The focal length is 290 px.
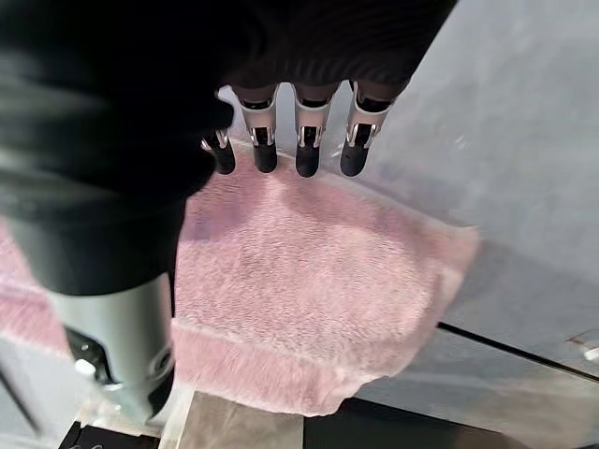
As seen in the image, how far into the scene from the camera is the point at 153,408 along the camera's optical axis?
91 millimetres

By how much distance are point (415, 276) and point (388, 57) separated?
197 millimetres

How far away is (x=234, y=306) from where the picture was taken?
0.245 meters

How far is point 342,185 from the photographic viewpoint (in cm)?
24.3

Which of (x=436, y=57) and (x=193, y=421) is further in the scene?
(x=193, y=421)

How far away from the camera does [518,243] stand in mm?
262

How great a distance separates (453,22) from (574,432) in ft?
2.157

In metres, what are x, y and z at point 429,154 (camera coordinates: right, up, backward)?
(0.110, 0.064, -0.225)

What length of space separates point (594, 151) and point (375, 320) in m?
0.199

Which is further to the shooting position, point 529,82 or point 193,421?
point 193,421

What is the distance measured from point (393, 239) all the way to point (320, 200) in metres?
0.067

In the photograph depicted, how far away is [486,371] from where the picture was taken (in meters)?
0.399

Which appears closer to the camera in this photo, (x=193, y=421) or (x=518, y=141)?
(x=518, y=141)

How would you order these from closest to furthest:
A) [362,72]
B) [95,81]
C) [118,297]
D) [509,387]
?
[95,81] → [118,297] → [362,72] → [509,387]

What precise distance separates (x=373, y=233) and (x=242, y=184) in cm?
11.3

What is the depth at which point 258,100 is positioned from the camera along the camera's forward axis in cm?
12.7

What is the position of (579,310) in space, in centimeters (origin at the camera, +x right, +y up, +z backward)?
(30.4, -7.4, -30.0)

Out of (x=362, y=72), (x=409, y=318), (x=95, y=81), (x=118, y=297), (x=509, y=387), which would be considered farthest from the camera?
(x=509, y=387)

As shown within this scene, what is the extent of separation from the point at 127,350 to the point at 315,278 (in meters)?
0.187

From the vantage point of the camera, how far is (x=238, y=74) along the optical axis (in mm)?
72

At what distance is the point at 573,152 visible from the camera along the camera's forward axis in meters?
0.206

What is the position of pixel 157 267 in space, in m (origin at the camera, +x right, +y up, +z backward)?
(-0.030, -0.007, -0.069)

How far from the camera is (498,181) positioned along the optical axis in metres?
0.229
